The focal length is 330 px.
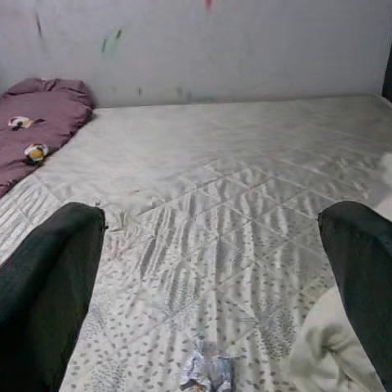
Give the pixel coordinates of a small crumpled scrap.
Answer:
[207, 368]

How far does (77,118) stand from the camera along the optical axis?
128.6cm

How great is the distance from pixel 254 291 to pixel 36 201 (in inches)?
24.25

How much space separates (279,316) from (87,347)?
0.299 meters

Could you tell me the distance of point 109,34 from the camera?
4.378 ft

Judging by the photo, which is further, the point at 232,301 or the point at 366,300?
the point at 232,301

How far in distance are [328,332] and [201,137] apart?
814 millimetres

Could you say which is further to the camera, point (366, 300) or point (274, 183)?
point (274, 183)

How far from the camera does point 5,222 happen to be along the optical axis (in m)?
0.798

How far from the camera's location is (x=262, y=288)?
570 millimetres

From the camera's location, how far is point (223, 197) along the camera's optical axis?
812 millimetres

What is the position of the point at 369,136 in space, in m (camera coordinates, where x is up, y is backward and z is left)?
(0.181, -1.024, -0.532)

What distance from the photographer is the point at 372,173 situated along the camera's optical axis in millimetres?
855

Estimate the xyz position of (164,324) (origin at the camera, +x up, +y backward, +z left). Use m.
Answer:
(-0.203, -0.524, 0.050)

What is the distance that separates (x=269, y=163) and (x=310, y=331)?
0.588m

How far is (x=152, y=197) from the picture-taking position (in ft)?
2.744

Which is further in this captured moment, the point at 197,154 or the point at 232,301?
the point at 197,154

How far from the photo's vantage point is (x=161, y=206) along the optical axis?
0.798m
